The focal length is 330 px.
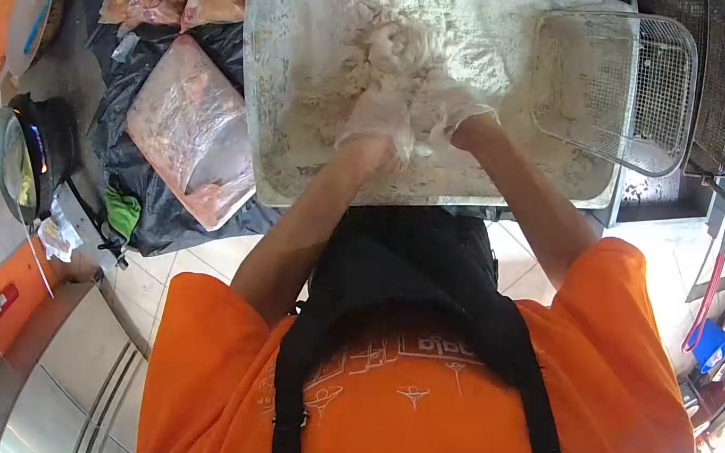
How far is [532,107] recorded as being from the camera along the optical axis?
18.44 inches

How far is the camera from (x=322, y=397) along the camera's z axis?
0.195 metres

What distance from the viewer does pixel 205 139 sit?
0.518m

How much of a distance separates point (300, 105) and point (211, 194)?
24.3 centimetres

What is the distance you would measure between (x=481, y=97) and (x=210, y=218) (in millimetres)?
537

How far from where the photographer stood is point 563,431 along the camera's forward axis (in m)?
0.146

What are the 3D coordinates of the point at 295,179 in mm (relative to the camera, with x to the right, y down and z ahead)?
(-95, -67, 454)

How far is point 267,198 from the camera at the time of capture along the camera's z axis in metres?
0.427

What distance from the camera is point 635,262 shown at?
24.1 cm

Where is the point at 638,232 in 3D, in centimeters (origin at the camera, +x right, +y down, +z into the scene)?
(179.0, 1.7, 157.6)

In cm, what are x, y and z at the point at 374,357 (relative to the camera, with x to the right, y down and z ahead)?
(0.7, 9.3, 22.1)

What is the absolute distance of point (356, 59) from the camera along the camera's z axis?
447 mm

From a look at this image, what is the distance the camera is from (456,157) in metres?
0.546

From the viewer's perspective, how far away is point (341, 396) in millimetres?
190

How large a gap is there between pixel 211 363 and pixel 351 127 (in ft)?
0.964
